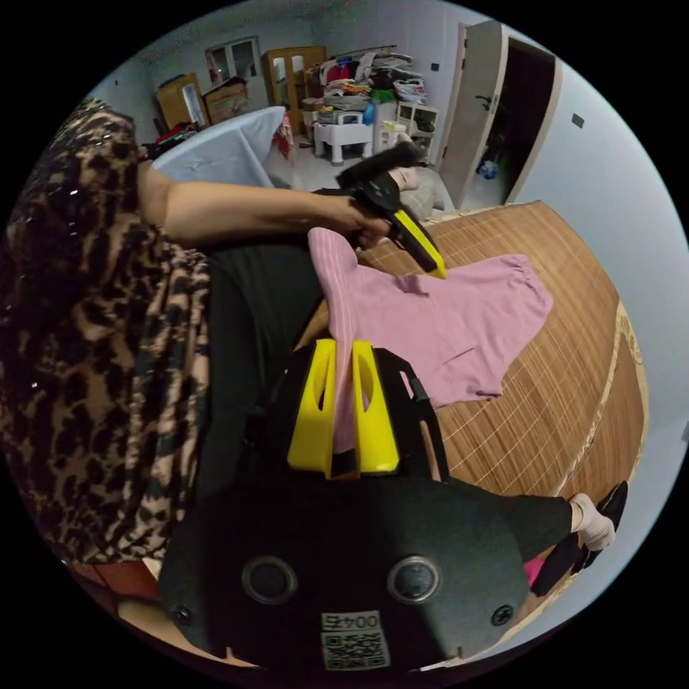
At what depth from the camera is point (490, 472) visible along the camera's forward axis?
31.4 cm

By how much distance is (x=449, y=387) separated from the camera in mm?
365

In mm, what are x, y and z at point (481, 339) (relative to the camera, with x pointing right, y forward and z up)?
(303, 390, 22)

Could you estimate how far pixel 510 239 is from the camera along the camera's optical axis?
536 millimetres

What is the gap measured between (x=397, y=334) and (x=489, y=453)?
33.1cm

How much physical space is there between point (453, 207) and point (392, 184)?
147.8 centimetres

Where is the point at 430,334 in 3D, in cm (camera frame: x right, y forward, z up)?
(17.7, 39.6, 3.1)

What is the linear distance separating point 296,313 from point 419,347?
253 millimetres

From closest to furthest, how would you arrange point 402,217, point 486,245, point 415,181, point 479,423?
point 402,217, point 479,423, point 486,245, point 415,181

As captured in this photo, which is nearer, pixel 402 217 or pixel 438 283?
pixel 402 217

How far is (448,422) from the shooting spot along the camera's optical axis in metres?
0.355

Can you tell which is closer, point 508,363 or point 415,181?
point 508,363

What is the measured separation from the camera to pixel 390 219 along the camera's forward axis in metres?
0.272

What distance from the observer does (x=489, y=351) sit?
38.2cm

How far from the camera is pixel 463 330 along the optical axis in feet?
1.303

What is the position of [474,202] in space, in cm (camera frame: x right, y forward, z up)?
(142.9, 160.3, 164.2)

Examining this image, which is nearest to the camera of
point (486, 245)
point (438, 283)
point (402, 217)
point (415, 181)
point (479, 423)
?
point (402, 217)

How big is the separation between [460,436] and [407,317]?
271mm

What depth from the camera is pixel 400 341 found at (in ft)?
1.275

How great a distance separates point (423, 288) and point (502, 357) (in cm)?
24.5

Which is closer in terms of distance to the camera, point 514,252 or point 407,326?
point 407,326

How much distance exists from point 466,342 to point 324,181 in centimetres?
219.8

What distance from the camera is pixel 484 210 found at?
0.583 metres
